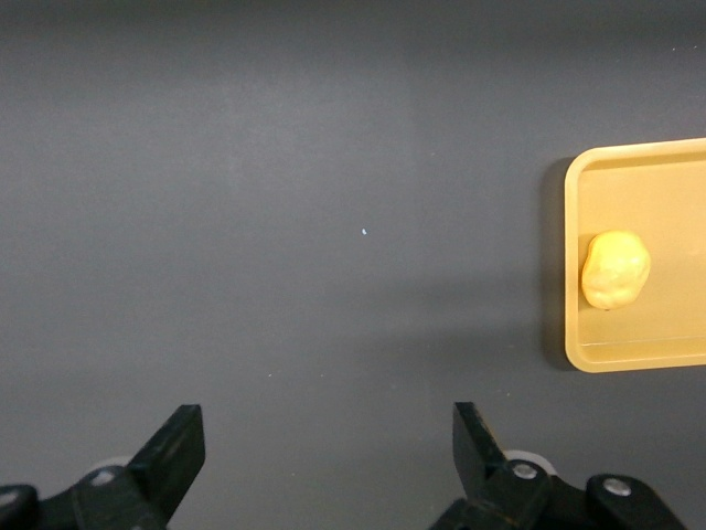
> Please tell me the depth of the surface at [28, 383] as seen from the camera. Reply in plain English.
In this image, the depth of the surface at [28, 383] is roughly 56.1 centimeters.
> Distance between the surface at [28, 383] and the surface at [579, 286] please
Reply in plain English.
As the crow flies, the surface at [28, 383] to the surface at [579, 286] is 72.0 centimeters.
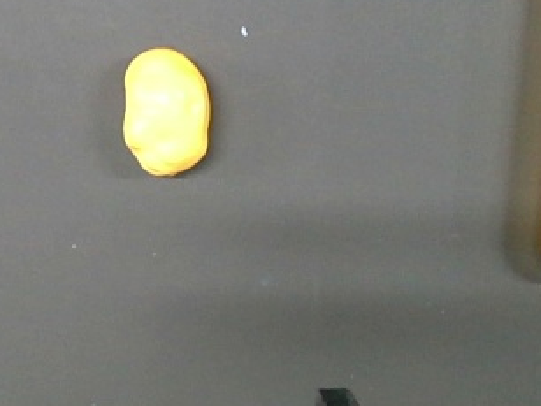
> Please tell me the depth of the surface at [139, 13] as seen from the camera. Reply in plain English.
In this image, the depth of the surface at [139, 13] is roughly 51.1 centimeters.
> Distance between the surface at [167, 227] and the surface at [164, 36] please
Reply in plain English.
As the crow flies, the surface at [167, 227] to the surface at [164, 36] is 15.4 centimeters.
